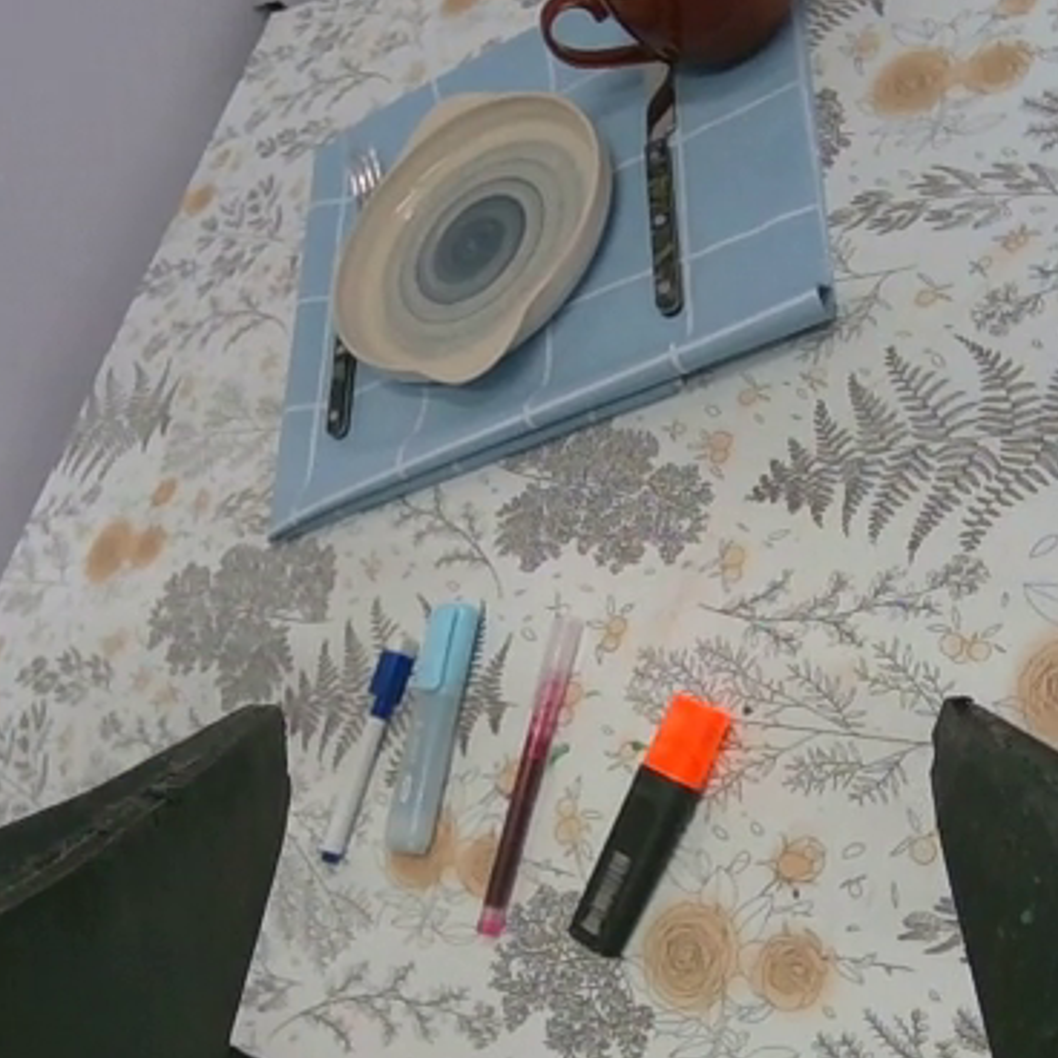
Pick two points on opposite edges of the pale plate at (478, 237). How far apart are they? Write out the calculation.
Real size ≈ 18.1 cm
Edge pixels: (387, 369), (566, 102)
Size in the image = √((566 - 387)² + (369 - 102)²) = 321 px
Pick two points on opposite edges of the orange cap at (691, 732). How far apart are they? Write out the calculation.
Real size ≈ 3.2 cm
Edge pixels: (672, 777), (704, 704)
Size in the image = √((704 - 672)² + (777 - 704)²) = 80 px
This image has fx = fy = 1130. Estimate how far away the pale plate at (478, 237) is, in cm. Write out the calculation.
Distance = focal length × real size / size in the image = 1130 × 18.1 / 321 = 63.7 cm
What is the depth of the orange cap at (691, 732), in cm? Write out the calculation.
Distance = focal length × real size / size in the image = 1130 × 3.2 / 80 = 45.2 cm
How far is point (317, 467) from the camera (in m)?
0.648
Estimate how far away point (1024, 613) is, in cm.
41.0
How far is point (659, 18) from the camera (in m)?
0.560
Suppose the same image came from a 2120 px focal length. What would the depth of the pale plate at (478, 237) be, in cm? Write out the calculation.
Distance = focal length × real size / size in the image = 2120 × 18.1 / 321 = 119.5 cm
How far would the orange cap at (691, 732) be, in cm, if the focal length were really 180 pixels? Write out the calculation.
Distance = focal length × real size / size in the image = 180 × 3.2 / 80 = 7.2 cm
